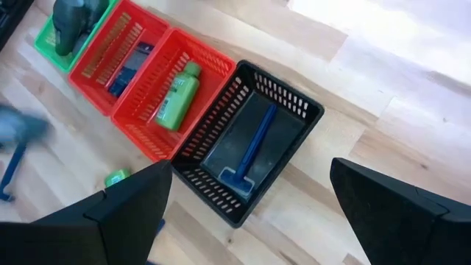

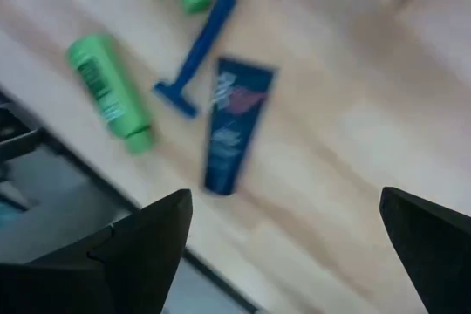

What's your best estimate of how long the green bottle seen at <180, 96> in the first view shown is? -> It comes to about 9.9 cm.
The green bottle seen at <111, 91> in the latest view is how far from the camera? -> Estimated at 22.5 cm.
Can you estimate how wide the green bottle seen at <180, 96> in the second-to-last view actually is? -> Something like 3.5 cm.
